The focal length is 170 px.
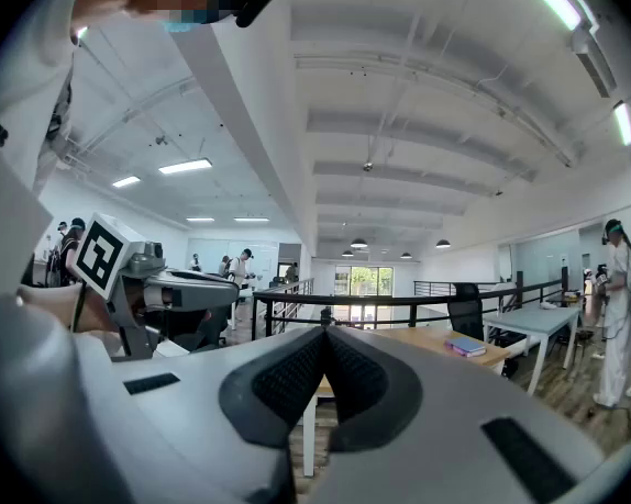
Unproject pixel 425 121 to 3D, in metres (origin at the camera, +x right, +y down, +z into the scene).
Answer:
(1.846, -2.207, 1.983)

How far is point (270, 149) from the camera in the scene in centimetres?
132.1

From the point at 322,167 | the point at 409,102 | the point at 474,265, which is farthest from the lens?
the point at 474,265

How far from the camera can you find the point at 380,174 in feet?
12.174

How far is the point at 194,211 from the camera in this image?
590.9cm

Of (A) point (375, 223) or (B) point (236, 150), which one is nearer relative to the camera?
(B) point (236, 150)

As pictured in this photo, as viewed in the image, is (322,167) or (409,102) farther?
(322,167)

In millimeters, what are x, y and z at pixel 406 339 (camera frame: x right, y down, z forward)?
(664, 662, 1054)

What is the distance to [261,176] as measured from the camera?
63.30 inches

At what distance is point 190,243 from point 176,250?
0.660m

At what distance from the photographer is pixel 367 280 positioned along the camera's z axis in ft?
20.812

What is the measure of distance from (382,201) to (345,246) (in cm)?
226.4

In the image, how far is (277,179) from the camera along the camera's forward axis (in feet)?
5.484

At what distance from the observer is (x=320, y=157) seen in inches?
138.57

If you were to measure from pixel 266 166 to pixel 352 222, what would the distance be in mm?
5142

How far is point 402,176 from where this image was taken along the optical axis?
12.008 feet

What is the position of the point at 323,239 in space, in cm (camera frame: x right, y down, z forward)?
(33.1, -48.9, 663.4)

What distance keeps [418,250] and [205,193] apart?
8720 millimetres

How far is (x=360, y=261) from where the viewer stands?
20.966 ft

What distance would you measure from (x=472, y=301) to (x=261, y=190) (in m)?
5.420

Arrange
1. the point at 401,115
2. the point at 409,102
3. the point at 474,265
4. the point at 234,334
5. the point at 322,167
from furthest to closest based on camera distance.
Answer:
the point at 474,265 > the point at 322,167 > the point at 234,334 > the point at 401,115 > the point at 409,102

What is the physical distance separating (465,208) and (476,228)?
3.306 feet

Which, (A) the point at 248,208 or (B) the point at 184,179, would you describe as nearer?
(B) the point at 184,179
